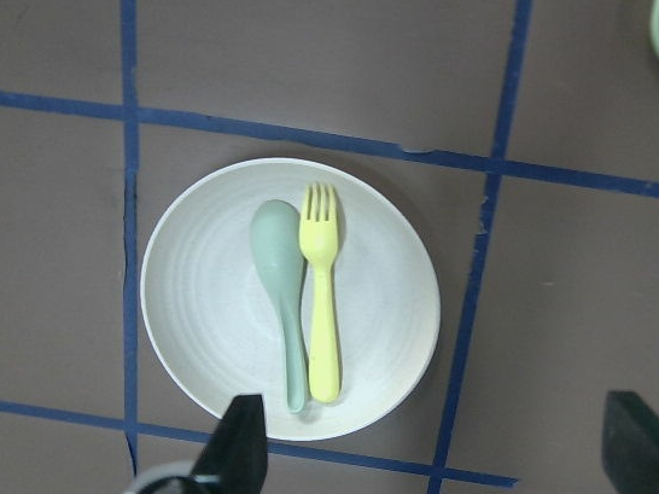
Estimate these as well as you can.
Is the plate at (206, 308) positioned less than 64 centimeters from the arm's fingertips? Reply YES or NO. YES
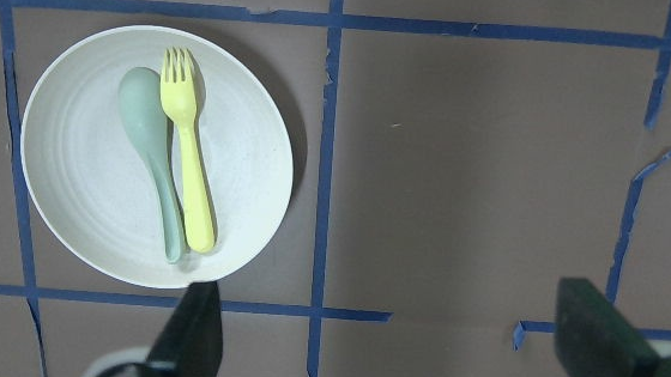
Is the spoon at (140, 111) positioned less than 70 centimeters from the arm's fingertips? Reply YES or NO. YES
